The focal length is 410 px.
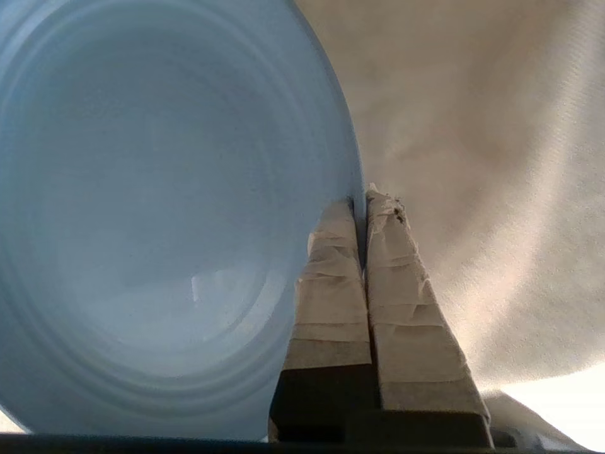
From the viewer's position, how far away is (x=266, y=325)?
17.8 cm

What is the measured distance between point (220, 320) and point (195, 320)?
0.54 inches

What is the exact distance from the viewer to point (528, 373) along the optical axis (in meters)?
0.14

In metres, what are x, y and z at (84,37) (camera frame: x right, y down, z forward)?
(-0.089, -0.078, 0.171)

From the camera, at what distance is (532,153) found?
13.0cm

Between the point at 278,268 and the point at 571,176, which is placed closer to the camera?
the point at 571,176

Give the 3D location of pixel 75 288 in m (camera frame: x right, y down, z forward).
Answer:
(-0.111, 0.030, 0.204)

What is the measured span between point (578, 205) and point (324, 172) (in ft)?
0.29

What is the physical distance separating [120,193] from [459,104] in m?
0.15

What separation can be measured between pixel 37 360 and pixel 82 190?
85 mm

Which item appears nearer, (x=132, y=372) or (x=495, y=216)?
(x=495, y=216)

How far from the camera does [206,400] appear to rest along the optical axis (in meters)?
0.19

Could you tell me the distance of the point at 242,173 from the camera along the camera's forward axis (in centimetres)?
17.2

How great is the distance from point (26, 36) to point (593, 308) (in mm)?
243

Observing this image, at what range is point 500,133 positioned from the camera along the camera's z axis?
132 mm

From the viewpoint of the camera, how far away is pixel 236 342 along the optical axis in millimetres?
186

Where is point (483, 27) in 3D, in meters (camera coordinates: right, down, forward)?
(0.058, -0.064, 0.124)

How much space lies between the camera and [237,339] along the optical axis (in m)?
0.19

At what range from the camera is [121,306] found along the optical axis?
0.665ft

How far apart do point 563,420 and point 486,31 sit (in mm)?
143
